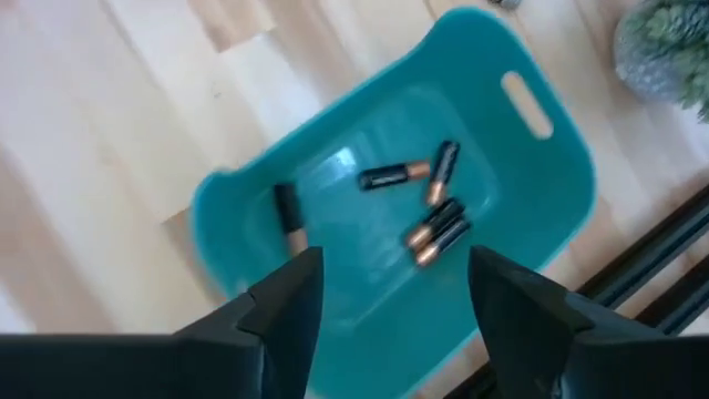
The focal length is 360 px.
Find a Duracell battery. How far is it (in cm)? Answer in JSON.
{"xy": [392, 175], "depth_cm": 25.1}
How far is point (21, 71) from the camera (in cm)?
20.9
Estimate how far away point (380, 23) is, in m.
0.262
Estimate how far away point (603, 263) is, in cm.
30.4
